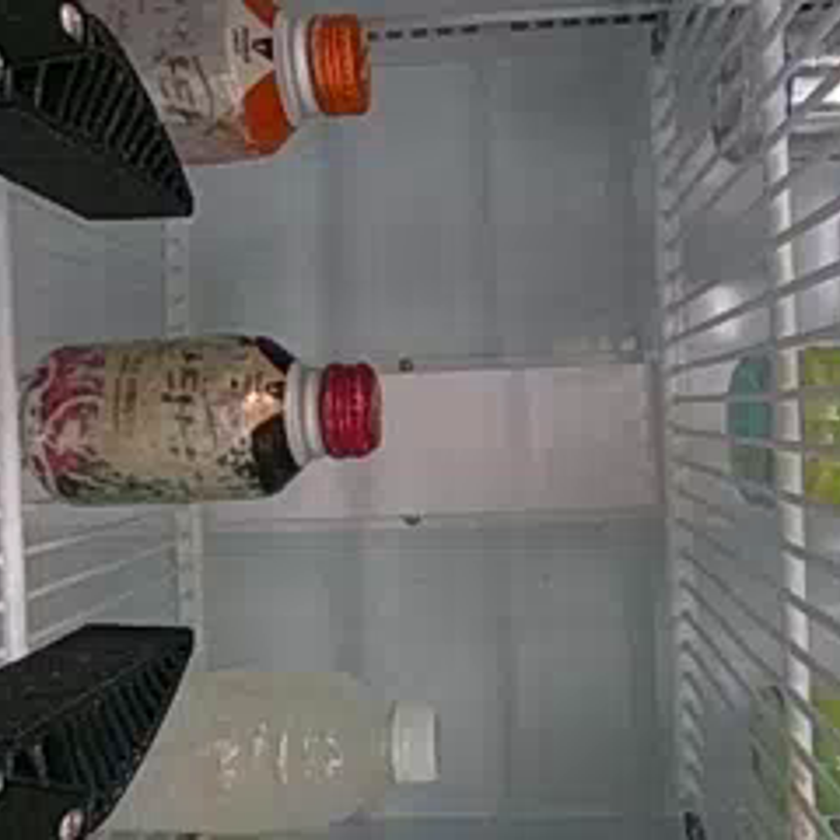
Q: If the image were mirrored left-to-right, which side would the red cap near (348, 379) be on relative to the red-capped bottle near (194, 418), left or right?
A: Left
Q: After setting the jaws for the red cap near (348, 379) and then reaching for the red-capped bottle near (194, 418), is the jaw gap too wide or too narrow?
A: Too narrow
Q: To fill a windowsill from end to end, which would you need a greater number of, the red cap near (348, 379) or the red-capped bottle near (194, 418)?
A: The red cap
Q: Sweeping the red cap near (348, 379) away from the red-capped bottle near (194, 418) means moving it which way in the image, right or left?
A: Right
